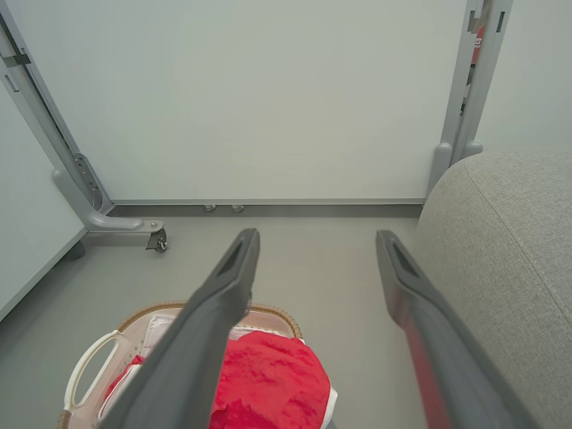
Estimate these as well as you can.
Q1. What is the depth value of pixel (x=254, y=323)? Round it.
A1. Pixel (x=254, y=323) sits about 48 centimeters away.

Q2. Which has the larger distance to the camera, pixel (x=136, y=94) or pixel (x=83, y=380)?
A2. Probably pixel (x=136, y=94).

Q3. Which has the larger distance to the camera, pixel (x=563, y=394) or pixel (x=194, y=305)?
A3. It would be pixel (x=563, y=394).

Q4. Pixel (x=59, y=214) and pixel (x=136, y=94): distance? Round it.
A4. approx 35 centimeters

Q5. Farther one, pixel (x=59, y=214) or pixel (x=428, y=121)?
A5. Pixel (x=59, y=214) lies farther out.

